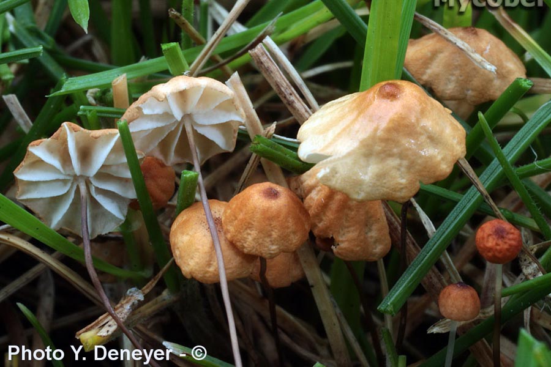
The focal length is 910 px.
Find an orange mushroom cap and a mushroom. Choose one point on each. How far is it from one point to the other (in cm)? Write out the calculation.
Orange mushroom cap: at (266, 220), depth ≈ 12.1 cm
Mushroom: at (92, 183), depth ≈ 13.6 cm
Offset across the image ≈ 2.6 cm
Depth offset = 13.6 − 12.1 = 1.5 cm
Distance = √(offset across the image² + depth offset²) = √(2.6² + 1.5²) = 3.0 cm
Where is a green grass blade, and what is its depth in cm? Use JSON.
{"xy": [147, 208], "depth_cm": 13.4}
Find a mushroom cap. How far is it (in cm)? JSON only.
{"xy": [382, 142], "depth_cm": 11.5}
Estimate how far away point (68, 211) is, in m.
0.139
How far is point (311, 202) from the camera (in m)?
0.129
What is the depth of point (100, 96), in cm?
14.9
